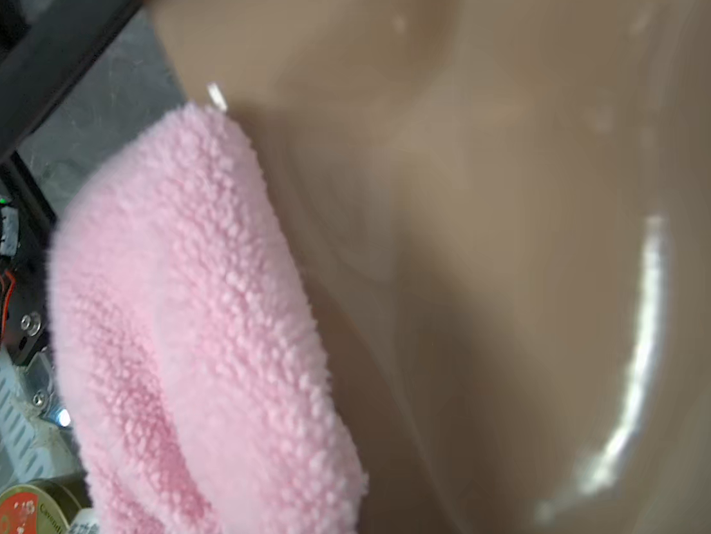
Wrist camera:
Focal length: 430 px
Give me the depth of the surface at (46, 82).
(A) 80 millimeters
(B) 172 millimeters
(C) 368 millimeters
(A) 80 millimeters
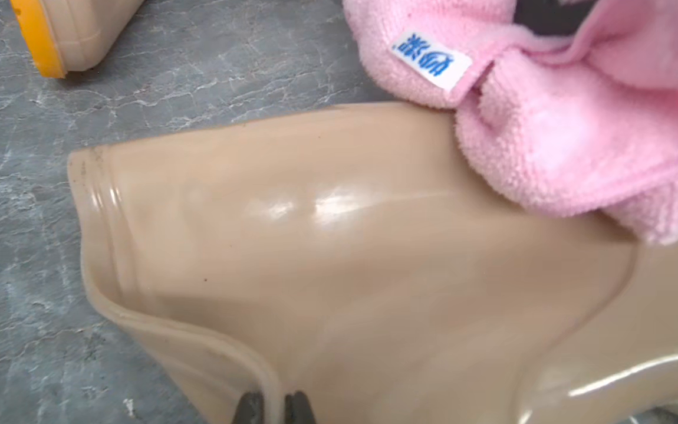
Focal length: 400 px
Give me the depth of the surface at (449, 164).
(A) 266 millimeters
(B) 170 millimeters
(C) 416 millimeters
(B) 170 millimeters
